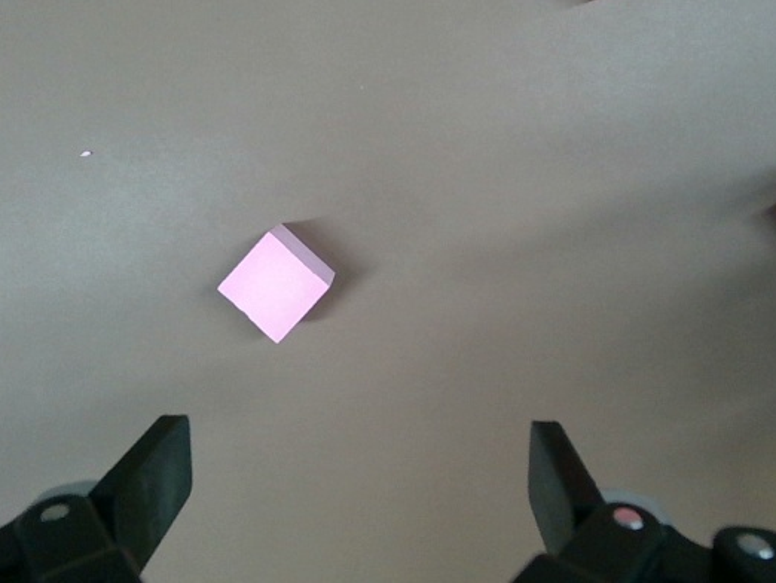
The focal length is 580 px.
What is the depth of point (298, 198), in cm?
48.4
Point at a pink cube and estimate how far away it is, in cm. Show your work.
Location: (281, 278)
Endpoints: (248, 255), (308, 310)
Apparent span = √((308 - 248)² + (310 - 255)²) = 81 px
Actual span ≈ 6.1 cm
Distance from the camera = focal length · actual span / apparent span = 580 · 6.1 / 81 = 43.7 cm
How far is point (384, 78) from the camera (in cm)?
47.6
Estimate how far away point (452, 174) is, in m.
0.485
